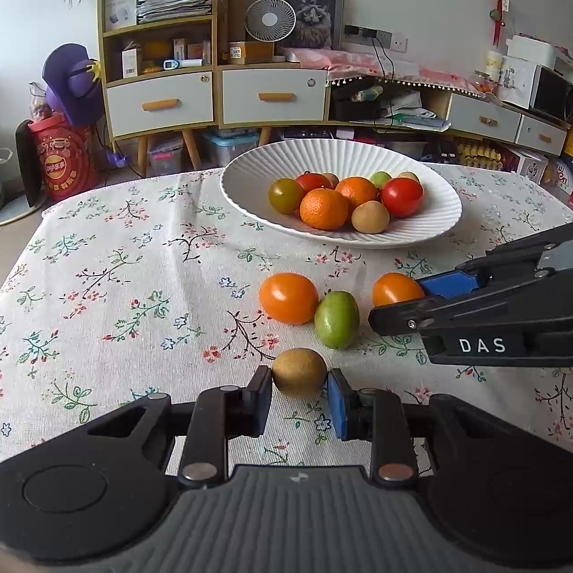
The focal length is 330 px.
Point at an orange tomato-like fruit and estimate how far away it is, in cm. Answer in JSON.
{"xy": [287, 296], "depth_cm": 19.3}
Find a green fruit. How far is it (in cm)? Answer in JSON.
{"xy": [336, 318], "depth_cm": 18.2}
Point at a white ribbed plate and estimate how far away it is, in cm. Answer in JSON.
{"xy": [247, 177], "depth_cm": 28.4}
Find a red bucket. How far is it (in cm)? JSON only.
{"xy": [62, 145], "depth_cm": 86.9}
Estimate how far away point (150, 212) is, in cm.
29.9
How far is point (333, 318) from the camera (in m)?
0.182
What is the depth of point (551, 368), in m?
0.183
